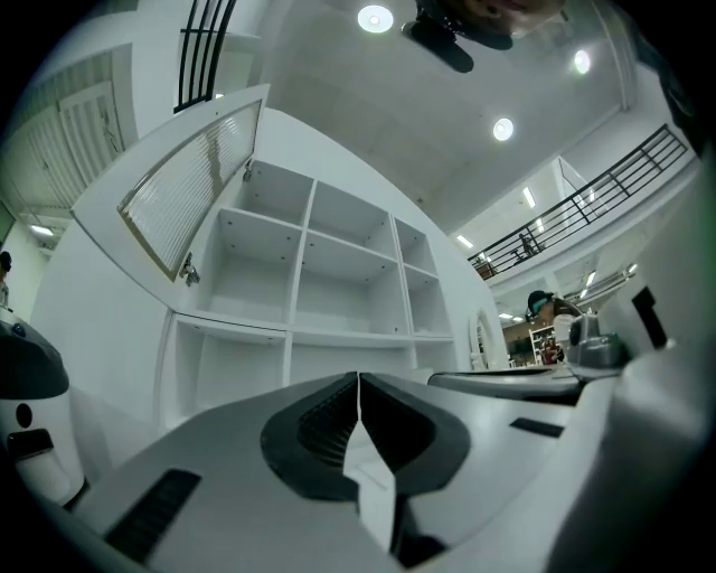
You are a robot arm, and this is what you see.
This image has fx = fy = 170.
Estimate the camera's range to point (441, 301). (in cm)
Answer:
Looks like 78.3 cm.
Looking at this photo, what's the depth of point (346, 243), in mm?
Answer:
The depth is 586 mm.
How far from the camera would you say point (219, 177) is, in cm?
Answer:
32.2 cm or so.
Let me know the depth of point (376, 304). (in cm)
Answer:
77.0 cm or so.
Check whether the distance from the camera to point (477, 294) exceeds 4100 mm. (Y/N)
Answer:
N
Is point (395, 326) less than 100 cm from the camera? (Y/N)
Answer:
Y
